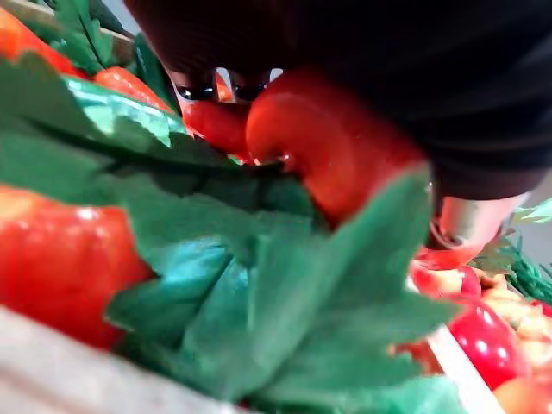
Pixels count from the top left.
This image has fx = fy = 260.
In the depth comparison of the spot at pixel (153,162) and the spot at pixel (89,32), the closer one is the spot at pixel (153,162).
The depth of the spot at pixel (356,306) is 6.0 cm.
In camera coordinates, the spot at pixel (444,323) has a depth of 6.3 cm.
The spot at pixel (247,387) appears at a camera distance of 5.6 cm.
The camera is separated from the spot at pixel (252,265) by 6.0 cm.
